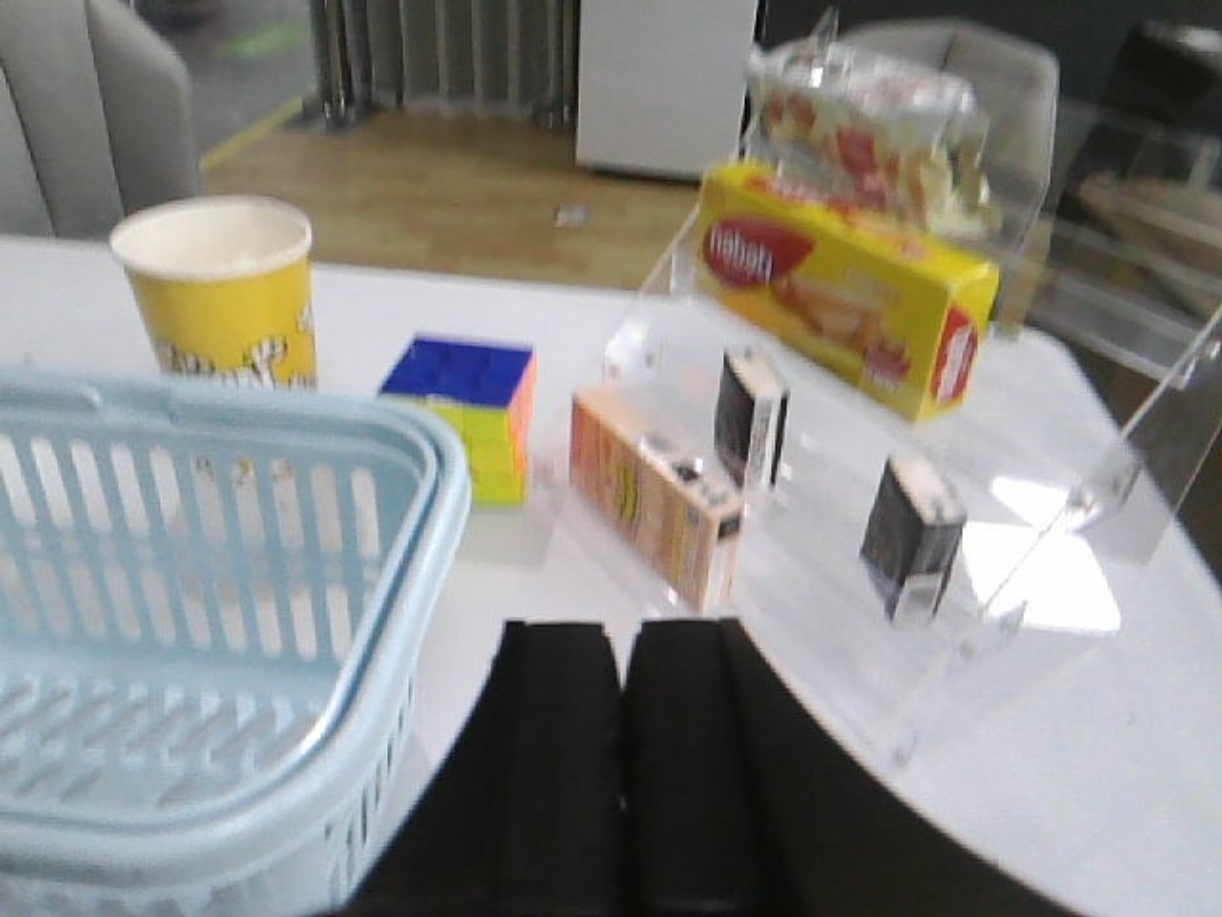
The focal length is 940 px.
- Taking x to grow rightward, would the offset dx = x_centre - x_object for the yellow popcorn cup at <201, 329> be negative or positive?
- Positive.
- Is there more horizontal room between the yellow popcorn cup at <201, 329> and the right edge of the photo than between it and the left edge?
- Yes.
